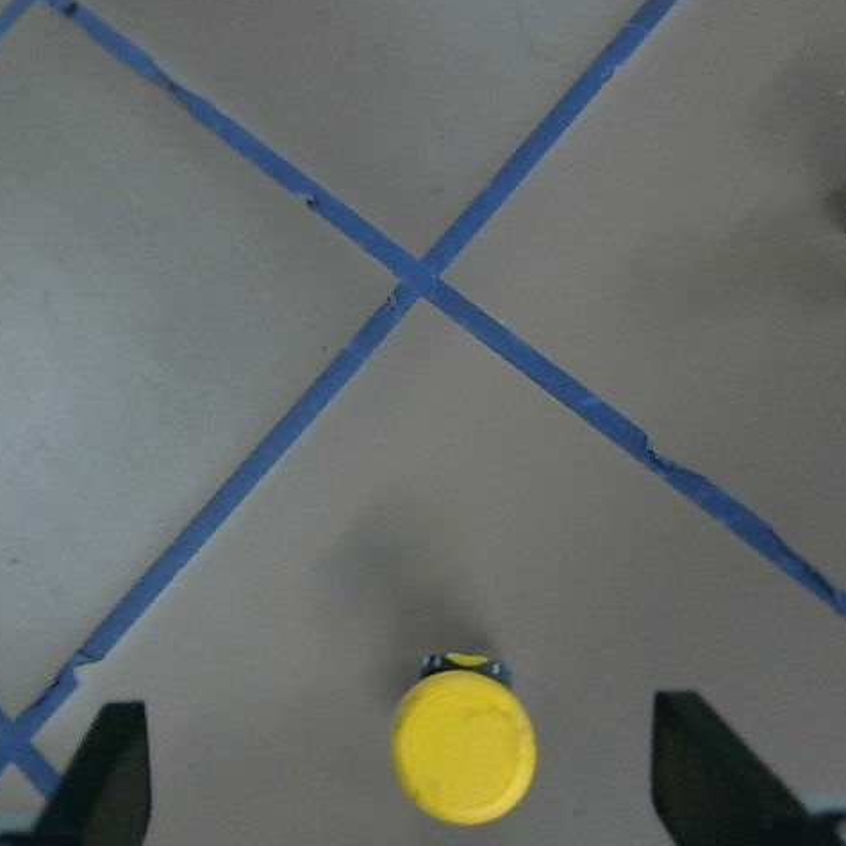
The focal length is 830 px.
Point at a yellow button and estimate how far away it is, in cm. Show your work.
Position in the image: (463, 746)
Edges: (391, 747), (534, 747)
Span in pixels = 534 - 391 = 143 px
True span ~ 4.3 cm
Distance from the camera = focal length * true span / span in pixels = 830 * 4.3 / 143 = 25.0 cm
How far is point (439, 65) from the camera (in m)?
0.350
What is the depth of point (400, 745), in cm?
25.3
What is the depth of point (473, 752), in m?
0.248
